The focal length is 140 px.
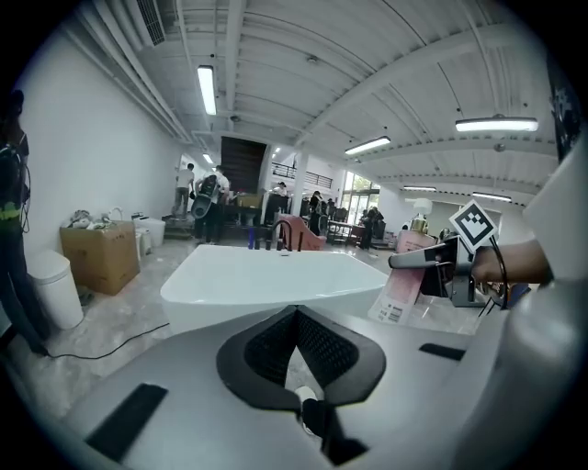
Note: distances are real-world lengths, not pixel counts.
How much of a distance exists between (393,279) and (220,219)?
3335 millimetres

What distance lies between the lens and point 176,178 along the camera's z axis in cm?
340.9

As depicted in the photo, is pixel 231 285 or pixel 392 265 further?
pixel 231 285

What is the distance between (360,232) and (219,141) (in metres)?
5.30

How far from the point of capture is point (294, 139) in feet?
10.98

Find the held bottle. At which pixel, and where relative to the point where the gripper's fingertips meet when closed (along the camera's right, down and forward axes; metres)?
[403, 285], offset (0.190, 0.039, 0.095)

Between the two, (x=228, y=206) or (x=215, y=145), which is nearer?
(x=228, y=206)

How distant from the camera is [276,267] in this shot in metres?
1.23

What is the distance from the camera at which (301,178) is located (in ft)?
12.42

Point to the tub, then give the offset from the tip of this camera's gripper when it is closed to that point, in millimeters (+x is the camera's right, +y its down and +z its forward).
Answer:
(265,276), offset (-259, 321, 1085)

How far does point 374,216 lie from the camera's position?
424.4 cm

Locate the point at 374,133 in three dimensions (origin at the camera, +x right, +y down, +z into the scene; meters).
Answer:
(1.717, -2.178, 2.337)

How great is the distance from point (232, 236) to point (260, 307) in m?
3.30

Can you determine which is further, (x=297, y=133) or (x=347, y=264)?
(x=297, y=133)

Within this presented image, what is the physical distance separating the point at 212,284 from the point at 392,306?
1204 mm

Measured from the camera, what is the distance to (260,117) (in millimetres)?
2255

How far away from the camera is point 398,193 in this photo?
494.5 cm

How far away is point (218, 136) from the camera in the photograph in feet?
9.95

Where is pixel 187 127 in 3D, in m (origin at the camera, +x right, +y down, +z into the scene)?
(-2.735, -2.786, 2.503)
